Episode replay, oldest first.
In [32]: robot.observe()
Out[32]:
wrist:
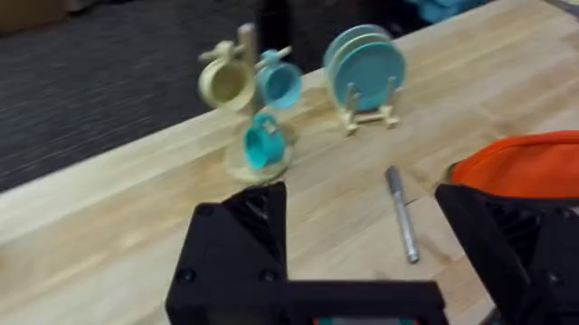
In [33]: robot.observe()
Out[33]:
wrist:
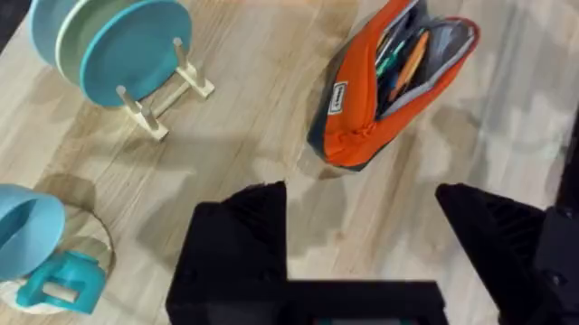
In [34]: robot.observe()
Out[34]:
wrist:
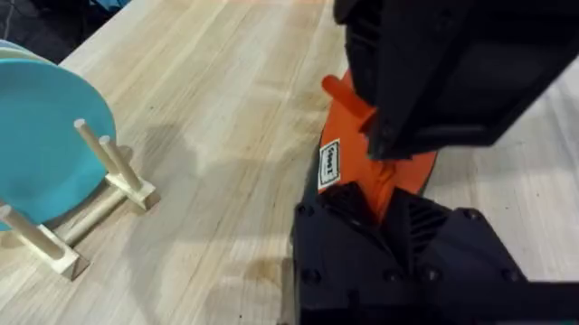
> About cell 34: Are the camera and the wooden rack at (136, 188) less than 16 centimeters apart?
No
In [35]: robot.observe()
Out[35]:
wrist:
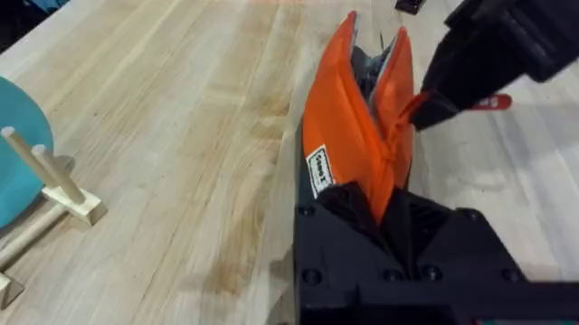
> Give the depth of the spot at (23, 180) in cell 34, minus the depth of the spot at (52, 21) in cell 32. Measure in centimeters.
-231.5
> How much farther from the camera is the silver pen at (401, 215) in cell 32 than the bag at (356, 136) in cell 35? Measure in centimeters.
24.4
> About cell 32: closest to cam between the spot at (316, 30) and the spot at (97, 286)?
spot at (97, 286)
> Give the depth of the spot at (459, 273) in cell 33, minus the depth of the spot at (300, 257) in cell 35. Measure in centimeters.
29.0
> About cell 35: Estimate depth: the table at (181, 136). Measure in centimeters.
30.3
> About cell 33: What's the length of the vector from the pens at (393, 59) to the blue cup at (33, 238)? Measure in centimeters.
38.7
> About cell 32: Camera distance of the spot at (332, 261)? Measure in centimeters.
40.6
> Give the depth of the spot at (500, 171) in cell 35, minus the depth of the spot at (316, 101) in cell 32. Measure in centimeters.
-26.8
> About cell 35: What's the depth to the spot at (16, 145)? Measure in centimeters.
20.2
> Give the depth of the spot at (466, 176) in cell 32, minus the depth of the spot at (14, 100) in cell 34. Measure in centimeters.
21.9
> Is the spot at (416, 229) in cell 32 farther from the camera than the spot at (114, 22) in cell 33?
Yes
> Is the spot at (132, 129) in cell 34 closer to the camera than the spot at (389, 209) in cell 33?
Yes
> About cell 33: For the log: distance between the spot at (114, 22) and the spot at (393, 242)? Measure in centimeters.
36.6
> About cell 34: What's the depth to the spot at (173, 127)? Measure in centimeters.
31.8
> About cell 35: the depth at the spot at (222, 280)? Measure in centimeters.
22.4
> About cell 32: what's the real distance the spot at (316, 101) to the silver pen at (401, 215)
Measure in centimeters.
25.3
